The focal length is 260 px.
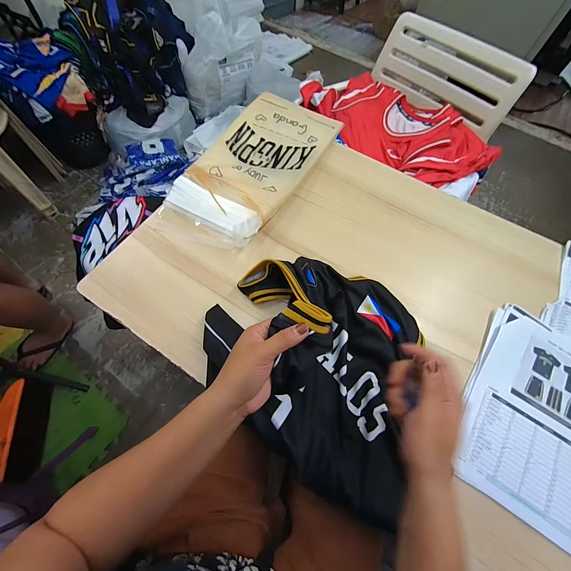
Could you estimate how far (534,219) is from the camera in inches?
63.31

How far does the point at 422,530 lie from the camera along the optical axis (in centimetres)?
24.5

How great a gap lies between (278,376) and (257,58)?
199.1cm

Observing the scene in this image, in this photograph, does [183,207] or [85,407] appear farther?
[85,407]

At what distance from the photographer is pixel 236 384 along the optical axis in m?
0.266

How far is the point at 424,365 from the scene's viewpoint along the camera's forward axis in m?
0.266

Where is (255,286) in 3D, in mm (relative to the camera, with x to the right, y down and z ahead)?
(-52, 2, 453)

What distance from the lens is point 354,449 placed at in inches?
14.39

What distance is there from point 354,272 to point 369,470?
0.309 meters

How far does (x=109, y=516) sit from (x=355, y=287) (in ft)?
1.326

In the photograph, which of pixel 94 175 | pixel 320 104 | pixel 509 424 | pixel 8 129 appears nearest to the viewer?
pixel 509 424

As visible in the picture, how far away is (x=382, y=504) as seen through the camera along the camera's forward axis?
1.121 ft

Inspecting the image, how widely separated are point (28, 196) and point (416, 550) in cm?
165.0

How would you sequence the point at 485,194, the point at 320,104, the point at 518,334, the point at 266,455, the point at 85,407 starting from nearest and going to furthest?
the point at 518,334
the point at 266,455
the point at 320,104
the point at 85,407
the point at 485,194

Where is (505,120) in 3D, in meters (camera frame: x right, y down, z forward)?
(1.714, -1.276, 2.062)

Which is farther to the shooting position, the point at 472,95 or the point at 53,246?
the point at 53,246

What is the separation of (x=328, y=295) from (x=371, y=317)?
0.077 m

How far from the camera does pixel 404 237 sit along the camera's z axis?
0.530 meters

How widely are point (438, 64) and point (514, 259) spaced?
66.9 centimetres

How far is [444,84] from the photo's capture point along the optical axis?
2.658 feet

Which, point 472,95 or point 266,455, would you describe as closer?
point 266,455

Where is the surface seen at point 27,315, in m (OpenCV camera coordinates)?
(-0.834, 0.097, 0.854)

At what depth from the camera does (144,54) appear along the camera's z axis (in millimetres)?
1338
